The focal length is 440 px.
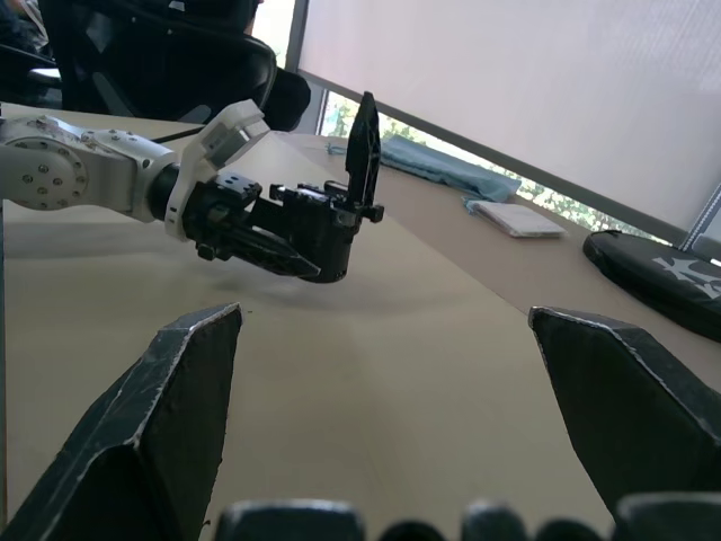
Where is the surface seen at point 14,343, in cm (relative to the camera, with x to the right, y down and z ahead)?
(-19.1, 3.8, 23.8)

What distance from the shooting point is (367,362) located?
0.292 m

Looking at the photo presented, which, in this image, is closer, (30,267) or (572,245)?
(30,267)

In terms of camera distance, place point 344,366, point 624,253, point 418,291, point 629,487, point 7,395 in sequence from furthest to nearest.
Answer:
point 624,253, point 418,291, point 344,366, point 7,395, point 629,487

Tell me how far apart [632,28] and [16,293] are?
3.188ft

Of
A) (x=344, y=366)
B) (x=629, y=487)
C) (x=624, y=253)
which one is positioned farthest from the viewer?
(x=624, y=253)

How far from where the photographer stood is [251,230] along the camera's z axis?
31.4 cm

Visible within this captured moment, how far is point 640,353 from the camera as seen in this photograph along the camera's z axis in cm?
7.0

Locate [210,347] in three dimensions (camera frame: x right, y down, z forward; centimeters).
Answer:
(-2.8, 1.4, 8.1)

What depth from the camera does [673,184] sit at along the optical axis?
744 millimetres

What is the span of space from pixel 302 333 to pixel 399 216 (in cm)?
29.1

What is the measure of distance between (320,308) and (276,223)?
71 mm

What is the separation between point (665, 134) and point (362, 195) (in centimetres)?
70.9

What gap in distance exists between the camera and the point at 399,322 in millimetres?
342

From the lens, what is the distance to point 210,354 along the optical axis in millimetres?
81

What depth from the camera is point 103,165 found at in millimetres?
309

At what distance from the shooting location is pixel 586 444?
0.083 metres

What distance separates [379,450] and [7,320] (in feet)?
0.736

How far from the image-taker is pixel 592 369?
8.1 centimetres

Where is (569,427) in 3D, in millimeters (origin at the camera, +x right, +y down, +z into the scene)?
(42, 32, 90)

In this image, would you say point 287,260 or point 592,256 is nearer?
point 287,260

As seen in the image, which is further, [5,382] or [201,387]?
[5,382]

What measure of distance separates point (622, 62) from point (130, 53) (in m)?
0.963
